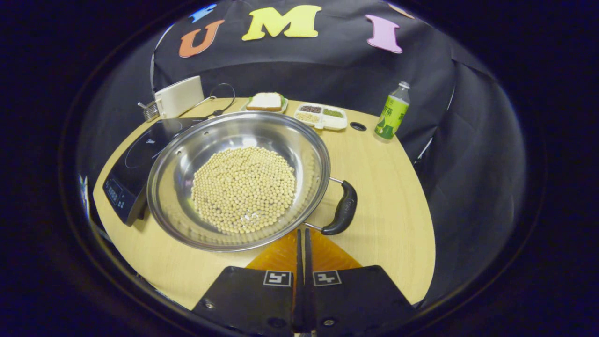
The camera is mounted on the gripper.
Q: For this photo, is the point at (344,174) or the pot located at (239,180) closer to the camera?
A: pot located at (239,180)
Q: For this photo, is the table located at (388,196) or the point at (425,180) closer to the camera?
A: table located at (388,196)
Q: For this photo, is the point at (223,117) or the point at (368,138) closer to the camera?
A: point at (223,117)
